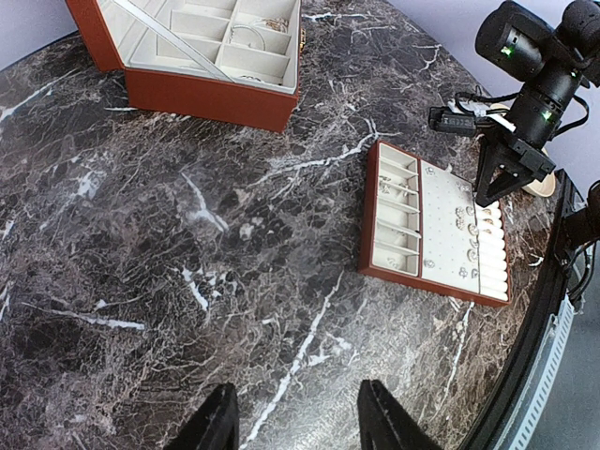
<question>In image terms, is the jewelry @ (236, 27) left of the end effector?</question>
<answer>yes</answer>
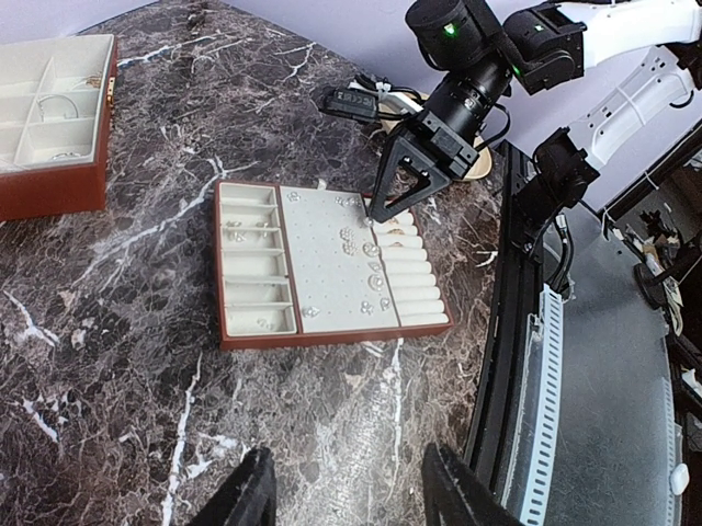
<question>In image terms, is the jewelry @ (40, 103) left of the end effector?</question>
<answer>yes</answer>
